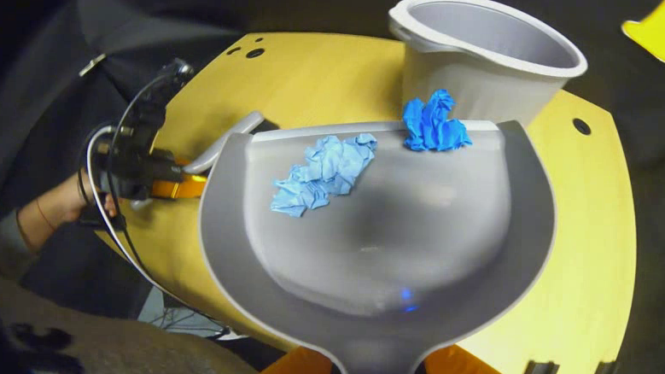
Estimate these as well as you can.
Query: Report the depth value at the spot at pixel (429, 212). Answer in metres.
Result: Somewhere near 0.164 m.
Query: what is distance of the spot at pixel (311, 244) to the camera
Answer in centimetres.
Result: It's 16.9 cm away.
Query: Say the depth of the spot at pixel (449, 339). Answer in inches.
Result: The depth is 3.8 in.
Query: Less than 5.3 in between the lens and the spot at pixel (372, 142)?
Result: No
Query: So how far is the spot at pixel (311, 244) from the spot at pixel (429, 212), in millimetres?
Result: Around 79 mm, point to point.
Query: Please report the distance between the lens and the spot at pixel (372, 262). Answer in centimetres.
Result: I'd say 15.8 cm.
